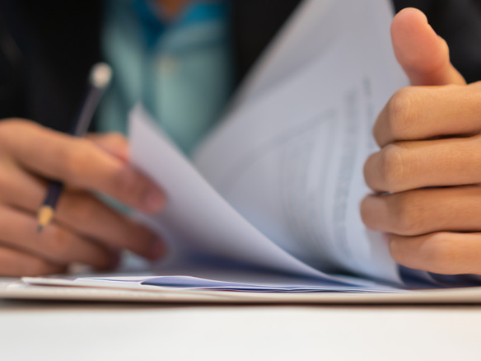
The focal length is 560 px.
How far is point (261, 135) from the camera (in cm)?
28.0
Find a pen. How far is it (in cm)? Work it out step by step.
Position in the image: (77, 130)
Endpoints: (39, 232), (105, 64)
Apparent size = √((105 - 39)² + (232 - 64)²) = 180 px
True size ≈ 9.5 cm
Depth = focal length · true size / apparent size = 560 · 9.5 / 180 = 29.6 cm
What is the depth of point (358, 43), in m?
0.220
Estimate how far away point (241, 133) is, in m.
0.291
